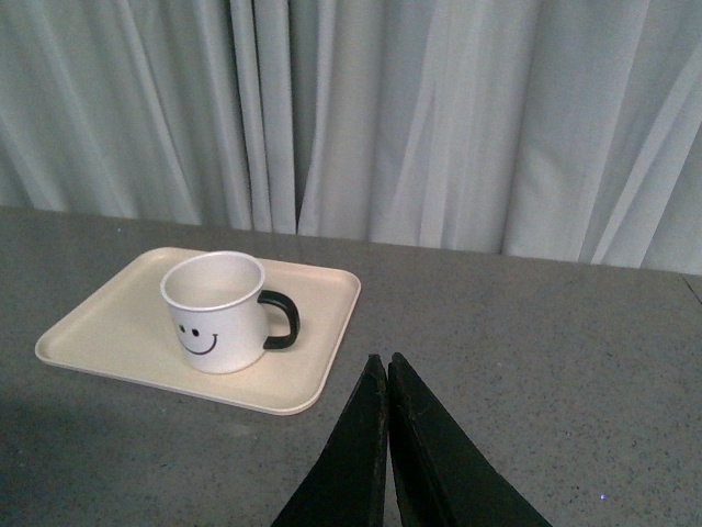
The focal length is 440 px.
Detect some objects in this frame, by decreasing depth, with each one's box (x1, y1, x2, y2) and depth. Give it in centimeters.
- white curtain: [0, 0, 702, 274]; 49.1 cm
- beige tray: [35, 248, 361, 415]; 48.1 cm
- white smiley face mug: [160, 251, 299, 373]; 45.0 cm

